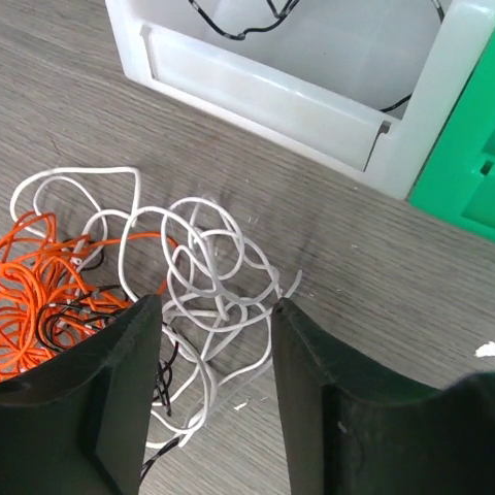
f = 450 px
Moving straight along its axis, the tool tip reaches the level of the white bin at 296,83 after 51mm.
The lateral correction needed for the white bin at 296,83 is to the right.
